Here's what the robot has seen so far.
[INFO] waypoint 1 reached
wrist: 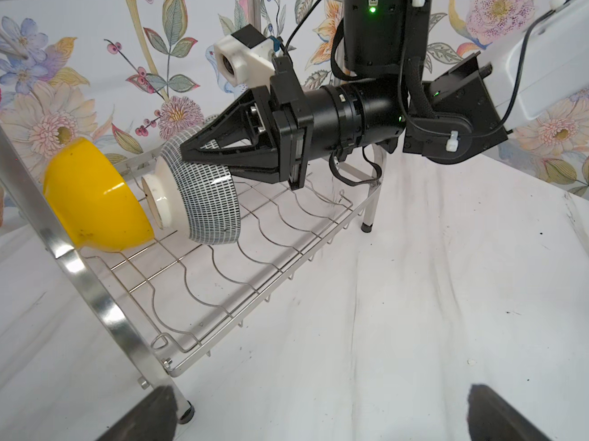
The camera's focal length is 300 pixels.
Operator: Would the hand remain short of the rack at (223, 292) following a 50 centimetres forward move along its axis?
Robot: no
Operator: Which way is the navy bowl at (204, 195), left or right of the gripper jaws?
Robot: left
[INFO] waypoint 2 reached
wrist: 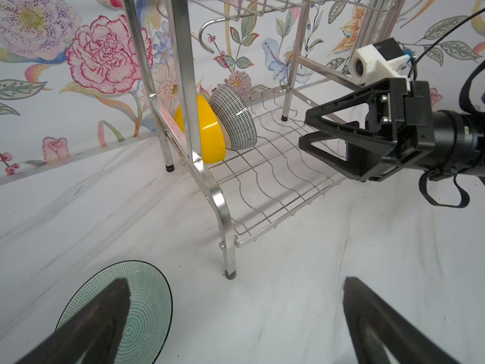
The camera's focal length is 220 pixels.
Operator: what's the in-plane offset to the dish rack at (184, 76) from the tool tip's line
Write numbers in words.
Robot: four centimetres to the left / seven centimetres up
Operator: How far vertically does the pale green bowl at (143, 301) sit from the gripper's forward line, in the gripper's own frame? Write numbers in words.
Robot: seventeen centimetres down
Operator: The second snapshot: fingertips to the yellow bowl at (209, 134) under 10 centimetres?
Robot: no
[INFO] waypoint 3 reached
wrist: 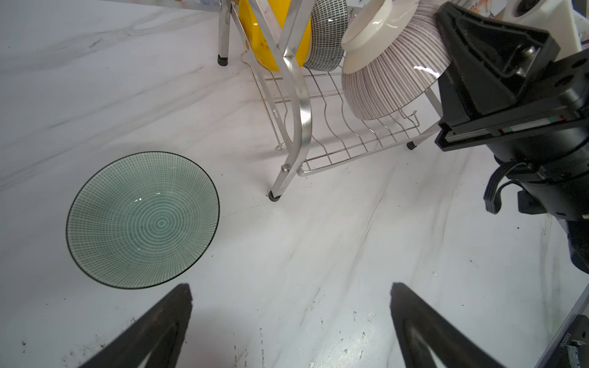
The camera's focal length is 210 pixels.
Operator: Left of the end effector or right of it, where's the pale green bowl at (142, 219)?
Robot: left
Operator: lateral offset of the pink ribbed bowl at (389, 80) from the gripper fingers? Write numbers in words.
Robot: eight centimetres to the right
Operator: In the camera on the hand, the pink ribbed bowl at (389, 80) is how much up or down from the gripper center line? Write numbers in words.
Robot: eight centimetres up
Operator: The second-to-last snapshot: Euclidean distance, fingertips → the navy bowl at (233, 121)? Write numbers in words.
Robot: twenty-seven centimetres
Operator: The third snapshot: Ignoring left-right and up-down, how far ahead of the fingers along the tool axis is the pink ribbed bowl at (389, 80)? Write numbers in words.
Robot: twelve centimetres
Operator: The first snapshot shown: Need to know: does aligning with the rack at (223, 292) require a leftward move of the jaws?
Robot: yes
